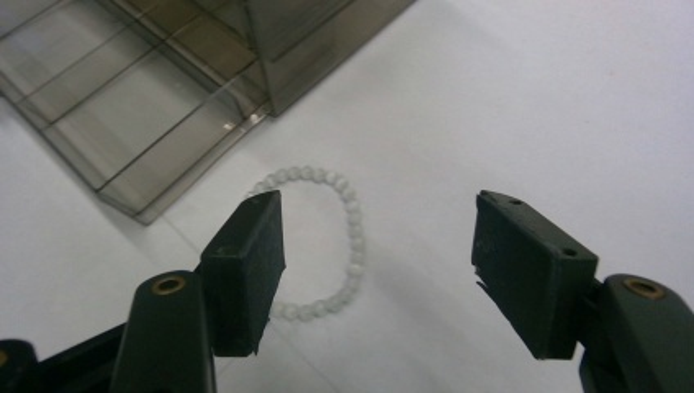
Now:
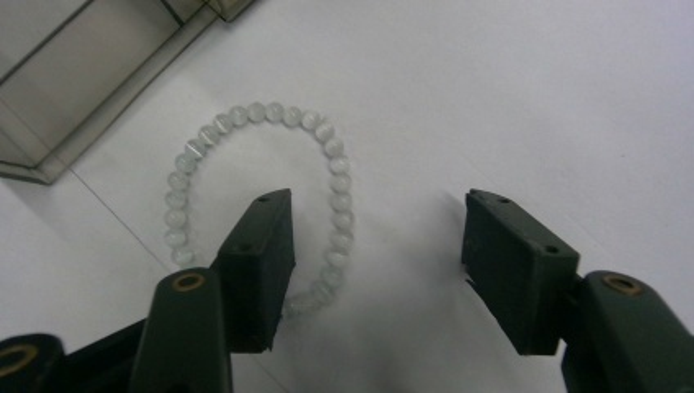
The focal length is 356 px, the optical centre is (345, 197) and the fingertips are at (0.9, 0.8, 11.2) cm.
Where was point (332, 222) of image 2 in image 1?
[349, 245]
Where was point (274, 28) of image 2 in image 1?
[305, 120]
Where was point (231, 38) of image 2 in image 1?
[275, 127]
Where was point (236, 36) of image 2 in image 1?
[279, 126]
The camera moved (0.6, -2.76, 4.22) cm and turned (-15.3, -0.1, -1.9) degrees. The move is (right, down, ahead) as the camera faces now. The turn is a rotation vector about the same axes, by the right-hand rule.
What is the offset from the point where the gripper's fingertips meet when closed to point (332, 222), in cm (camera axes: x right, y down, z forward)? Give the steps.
Match in image 1: (349, 245)
Lens distortion: small
Corrected for the turn = (349, 245) rotated by (15.3, 0.1, 1.9) degrees = (350, 150)
Parallax in y = 150 - 222 = -72 px
Pixels from centre = 150 - 197 = -47 px
Depth = (focal length * move down - pixels from centre * move ahead) / parallax = (356 * (-2.76) - (-47) * 4.22) / (-72) = (-982.56 - (-198.34)) / (-72) = -784.22 / (-72) = 10.9 cm
Right of the camera = (x - centre x) * depth / focal length = (332 - 345) * 10.9 / 356 = -0.4 cm
Down from the camera = (y - centre y) * depth / focal length = (222 - 197) * 10.9 / 356 = 0.8 cm
From the fingertips = (right, down, depth) - fingertips = (-0.4, 0.8, 10.9) - (0.9, 0.8, 11.2) = (-1.3, 0.0, -0.3) cm
Between the fingers? yes
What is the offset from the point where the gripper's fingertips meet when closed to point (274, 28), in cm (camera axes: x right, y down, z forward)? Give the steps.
Match in image 1: (305, 120)
Lens distortion: small
Corrected for the turn = (305, 120) rotated by (15.3, 0.1, 1.9) degrees = (306, 10)
Parallax in x = 306 - 274 = 32 px
Pixels from centre = 306 - 345 = -39 px
Depth = (focal length * move right - pixels from centre * move ahead) / parallax = (356 * 0.6 - (-39) * 4.22) / 32 = (213.6 - (-164.58)) / 32 = 378.18 / 32 = 11.8 cm
Right of the camera = (x - centre x) * depth / focal length = (274 - 345) * 11.8 / 356 = -2.4 cm
Down from the camera = (y - centre y) * depth / focal length = (28 - 197) * 11.8 / 356 = -5.6 cm
From the fingertips = (right, down, depth) - fingertips = (-2.4, -5.6, 11.8) - (0.9, 0.8, 11.2) = (-3.3, -6.4, 0.6) cm
Between the fingers? no
